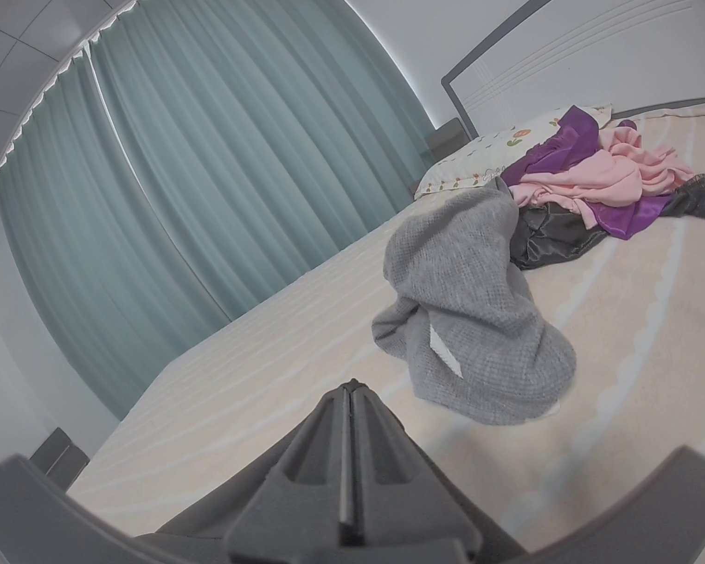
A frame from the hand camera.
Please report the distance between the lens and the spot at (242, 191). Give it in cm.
Somewhere near 120.0cm.

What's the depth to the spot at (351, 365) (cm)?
It's 29.6cm away.

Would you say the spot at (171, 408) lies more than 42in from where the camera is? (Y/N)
N

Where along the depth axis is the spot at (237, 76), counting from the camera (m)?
The spot at (237, 76) sits about 1.007m away.

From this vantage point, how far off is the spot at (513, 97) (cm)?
It's 69.1cm away.

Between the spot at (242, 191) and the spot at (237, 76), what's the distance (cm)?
It's about 71.1cm.

